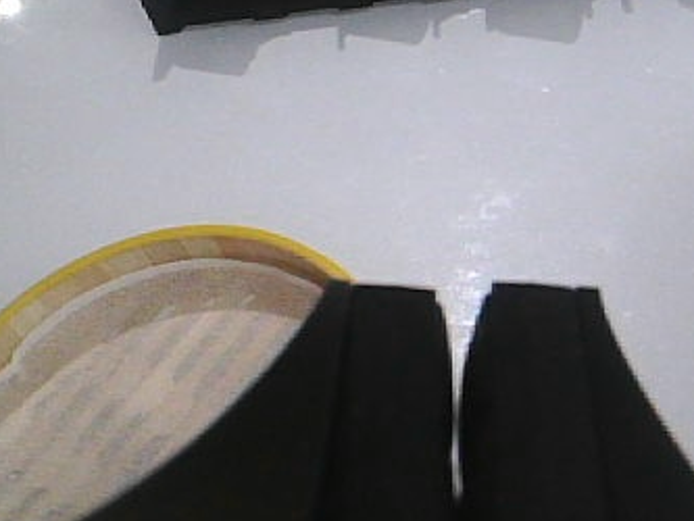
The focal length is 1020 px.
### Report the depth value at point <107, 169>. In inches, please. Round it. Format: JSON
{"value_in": 25}

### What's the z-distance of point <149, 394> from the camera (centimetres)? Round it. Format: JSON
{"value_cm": 51}

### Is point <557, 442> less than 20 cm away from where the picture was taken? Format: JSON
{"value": true}

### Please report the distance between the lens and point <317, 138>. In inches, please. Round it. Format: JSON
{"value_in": 24}

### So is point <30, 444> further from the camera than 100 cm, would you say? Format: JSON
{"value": false}

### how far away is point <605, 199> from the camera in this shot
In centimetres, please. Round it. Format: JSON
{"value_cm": 54}

